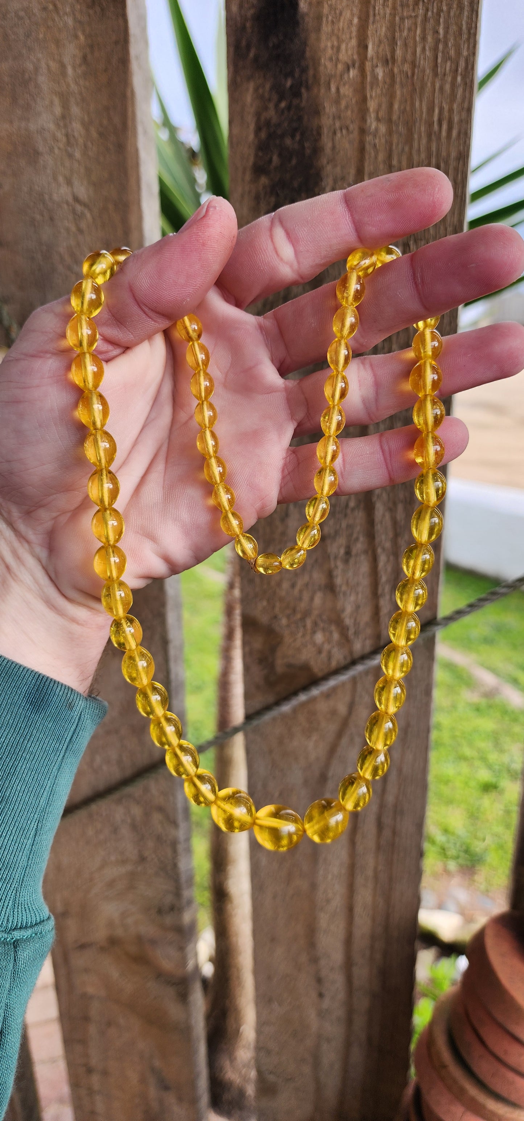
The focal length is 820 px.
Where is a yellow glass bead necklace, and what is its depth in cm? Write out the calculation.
Position in the image: (246, 546)
Edge pixels: (129, 250), (295, 842)
Size in the image = sqrt((295 - 129)^2 + (842 - 250)^2) = 615 px
Actual size ≈ 19.5 cm
Depth = focal length * actual size / size in the image = 820 * 19.5 / 615 = 26.0 cm
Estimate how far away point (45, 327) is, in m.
0.251
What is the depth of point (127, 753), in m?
0.330
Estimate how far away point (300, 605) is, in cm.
30.5
